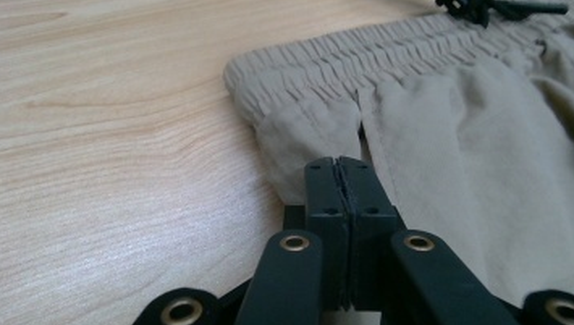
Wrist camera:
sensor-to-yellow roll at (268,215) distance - Not in frame
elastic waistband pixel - (338,59)
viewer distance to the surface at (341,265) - 8.2 cm
